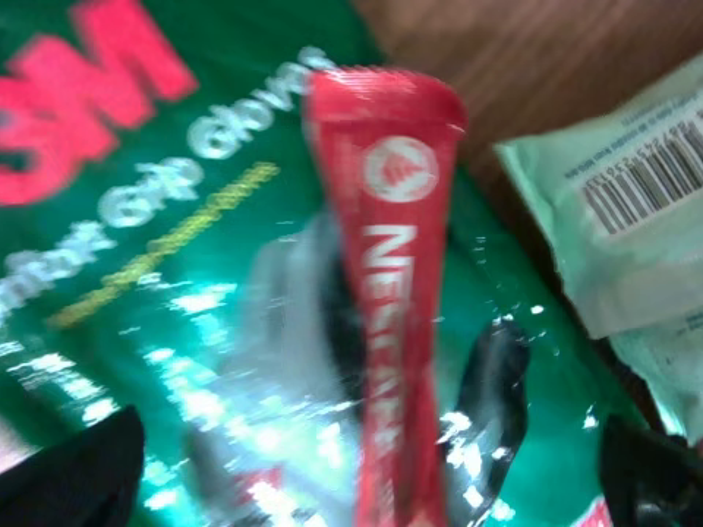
What's the distance from my viewpoint to the surface at [362, 376], in cm?
=> Roughly 11.4 cm
How far from the camera would you say the surface at [103, 234] is, in cm?
=> Roughly 11.6 cm
Need the camera-distance difference: the surface at [544, 311] minus the surface at [104, 482]. (in cm)
=> Roughly 2.8 cm
i need the depth for the surface at [299, 150]
(in cm)
=> Roughly 11.3 cm
How far apart are the surface at [104, 482] and the surface at [299, 150] in real space, point to point, in cm?
=> Roughly 7.7 cm
